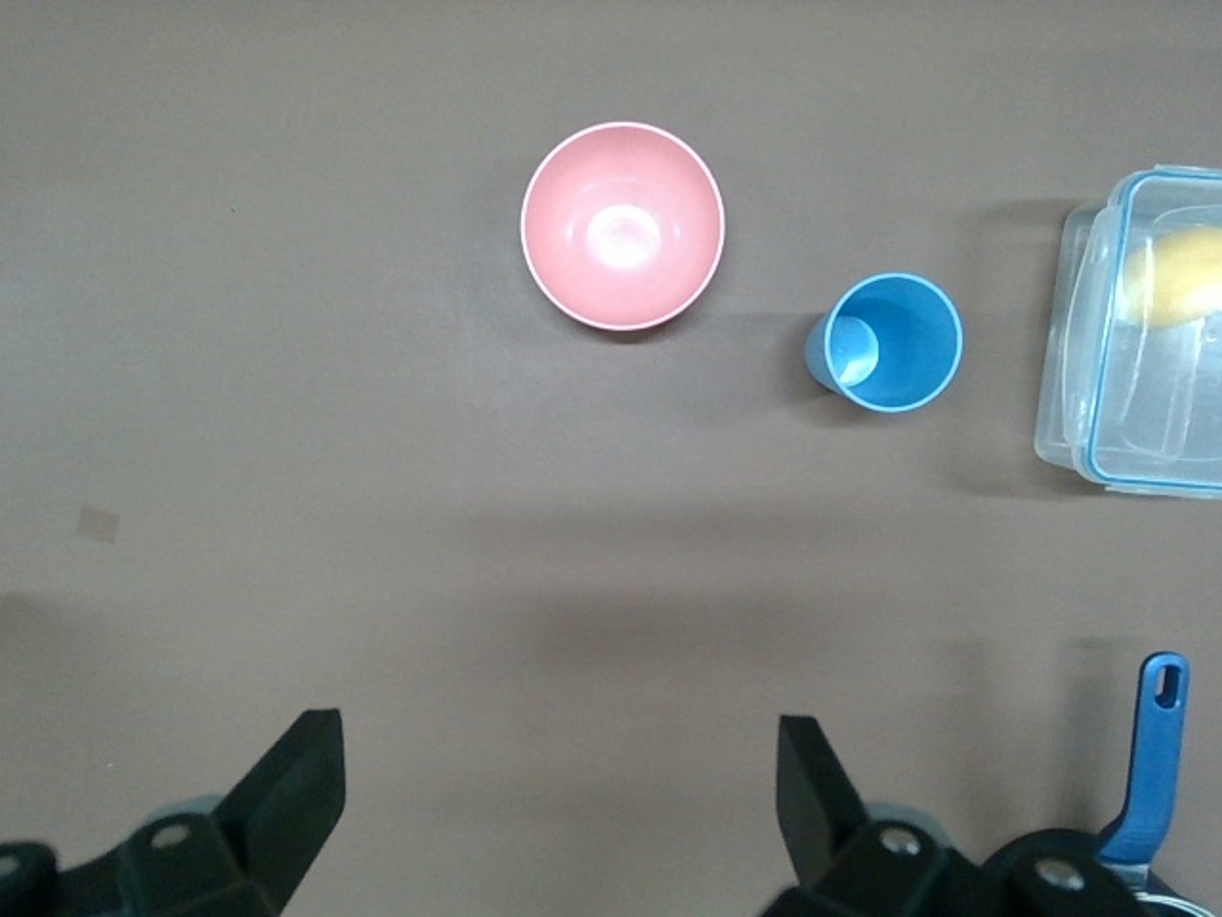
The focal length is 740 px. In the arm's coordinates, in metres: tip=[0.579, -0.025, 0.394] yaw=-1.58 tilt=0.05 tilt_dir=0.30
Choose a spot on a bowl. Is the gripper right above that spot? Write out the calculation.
Bowl: pixel (621, 209)
Where the gripper would land: (604, 504)
Gap right in the image ≈ 0.015 m
Gap up in the image ≈ 0.215 m
Image right, in the arm's axes = (cos(yaw), sin(yaw)) = (cos(-1.58), sin(-1.58)) = (-0.009, -1.000)
Image up, in the arm's axes = (-sin(yaw), cos(yaw)) = (1.000, -0.009)
Move = gap right × image right + gap up × image up = 0.015 × (-0.009, -1.000) + 0.215 × (1.000, -0.009) = (0.215, -0.017) m
New position = tip + move = (0.579, -0.025) + (0.215, -0.017) = (0.794, -0.042) m
Distance to move = √(0.215² + (-0.017)²) = 0.216 m
Lined up (within 0.02 m)? 0.216 ≥ 0.02, so no
